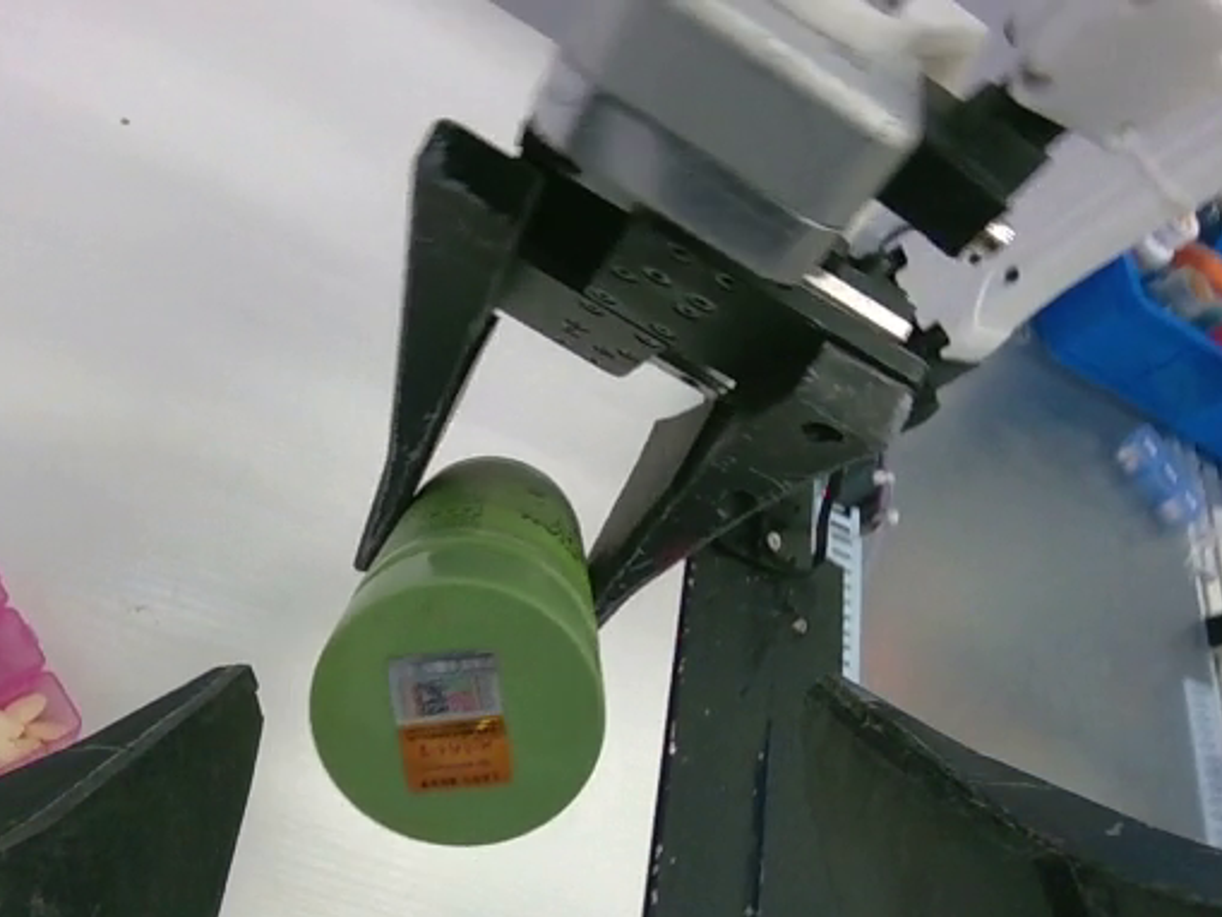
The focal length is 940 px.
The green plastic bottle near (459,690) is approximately 0.04 metres in width.
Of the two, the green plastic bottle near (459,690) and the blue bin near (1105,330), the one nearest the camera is the green plastic bottle.
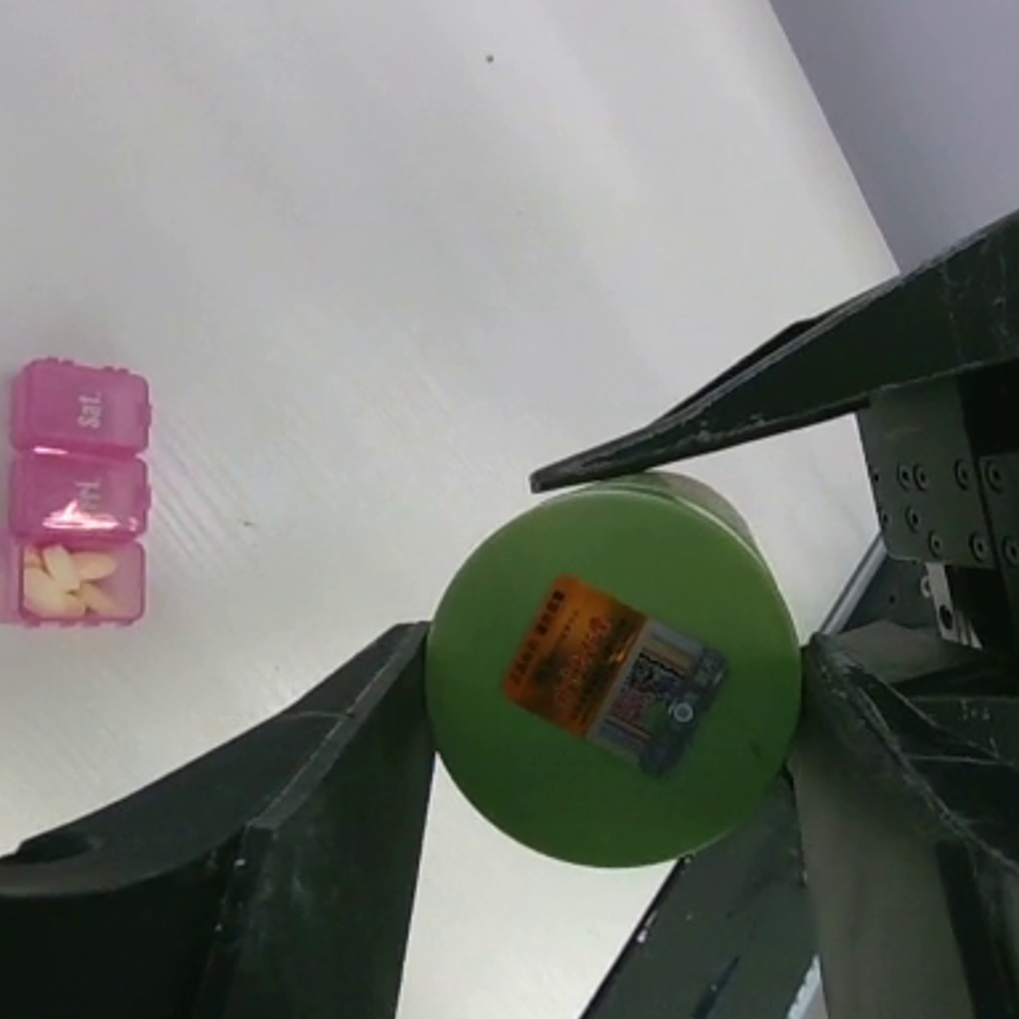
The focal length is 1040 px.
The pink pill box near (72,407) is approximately 0.03 metres in width.
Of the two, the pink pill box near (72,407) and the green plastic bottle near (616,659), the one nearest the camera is the green plastic bottle.
